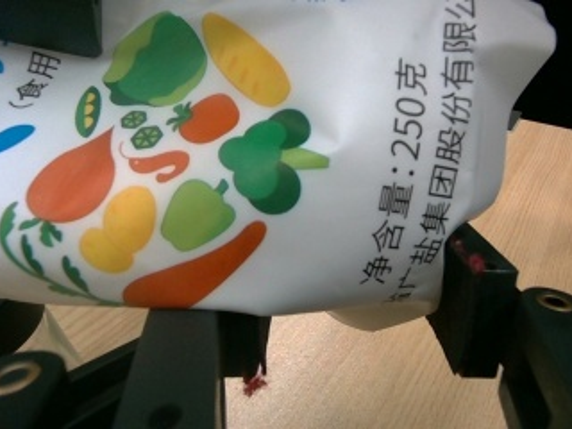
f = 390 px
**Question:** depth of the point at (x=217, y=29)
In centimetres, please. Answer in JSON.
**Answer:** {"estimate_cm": 7}

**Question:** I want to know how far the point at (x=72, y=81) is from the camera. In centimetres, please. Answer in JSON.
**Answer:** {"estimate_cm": 7}

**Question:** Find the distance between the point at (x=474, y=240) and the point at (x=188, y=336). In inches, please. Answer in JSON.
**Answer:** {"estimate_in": 2}

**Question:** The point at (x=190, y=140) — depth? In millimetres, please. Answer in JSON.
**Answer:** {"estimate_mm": 65}

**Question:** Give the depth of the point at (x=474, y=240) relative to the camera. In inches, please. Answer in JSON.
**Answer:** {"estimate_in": 3}

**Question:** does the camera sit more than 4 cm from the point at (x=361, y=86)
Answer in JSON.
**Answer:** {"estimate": true}

